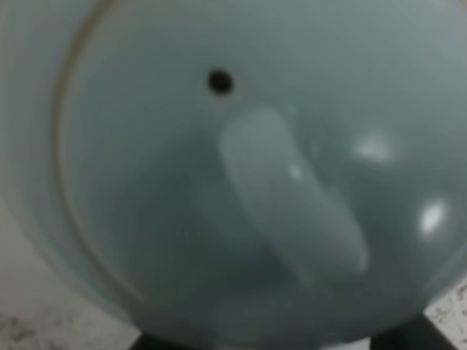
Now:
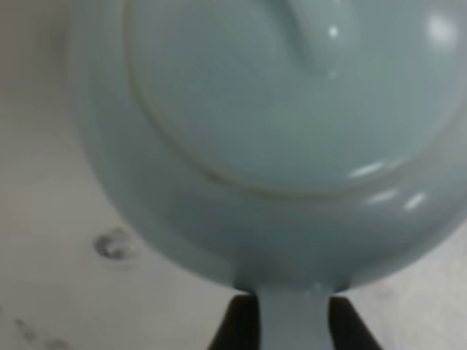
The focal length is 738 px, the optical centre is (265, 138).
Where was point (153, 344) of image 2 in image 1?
[35, 282]
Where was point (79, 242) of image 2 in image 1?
out of view
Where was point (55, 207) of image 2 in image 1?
out of view
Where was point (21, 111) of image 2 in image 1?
out of view
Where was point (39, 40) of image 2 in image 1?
out of view
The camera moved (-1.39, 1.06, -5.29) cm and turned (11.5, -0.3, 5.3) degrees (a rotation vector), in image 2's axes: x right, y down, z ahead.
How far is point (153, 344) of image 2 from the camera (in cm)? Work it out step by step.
Match in image 1: (35, 282)
Lens distortion: small
Without the rotation = (35, 282) rotated by (-11.5, 0.3, -5.3) degrees = (47, 466)
Shift in y = 466 − 344 = 122 px
Pixels from centre = 466 − 138 = 328 px
Depth = (focal length × move down − pixels from centre × move ahead) ÷ shift = (738 × 1.06 − 328 × (-5.29)) ÷ 122 = (782.28 − (-1735.12)) ÷ 122 = 2517.4 ÷ 122 = 20.6 cm
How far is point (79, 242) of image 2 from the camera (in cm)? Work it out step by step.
Match in image 1: out of view, so can't triangulate
Estimated depth ≈ 19.8 cm
